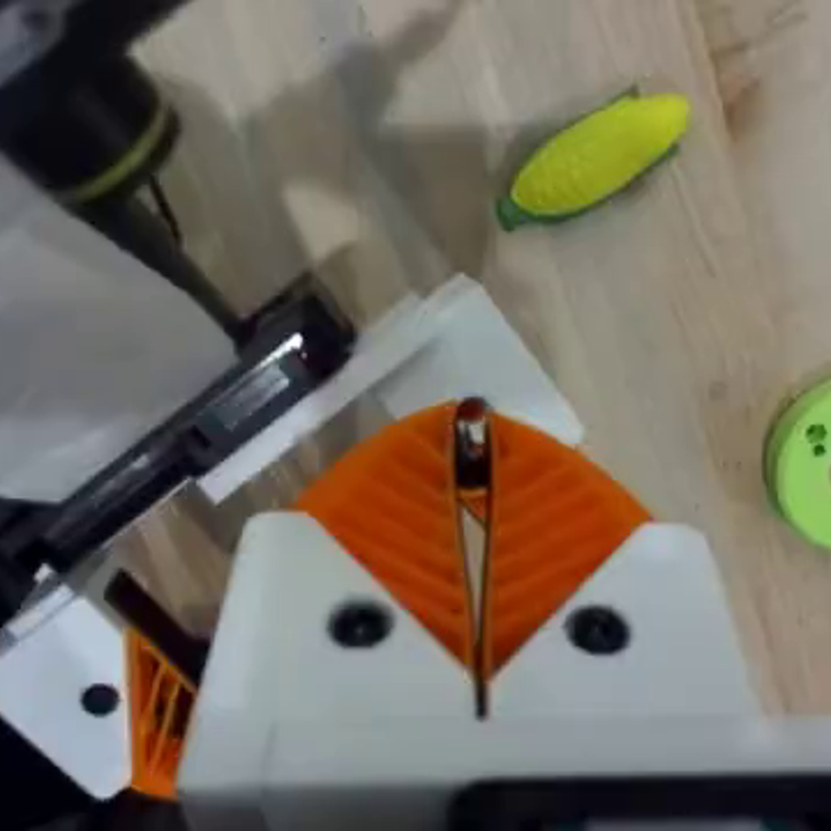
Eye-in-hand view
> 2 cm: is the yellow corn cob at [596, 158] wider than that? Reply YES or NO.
YES.
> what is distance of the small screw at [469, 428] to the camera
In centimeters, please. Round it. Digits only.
19
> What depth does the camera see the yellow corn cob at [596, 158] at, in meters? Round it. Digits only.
0.35
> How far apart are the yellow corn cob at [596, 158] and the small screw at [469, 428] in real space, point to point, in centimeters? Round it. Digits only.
20
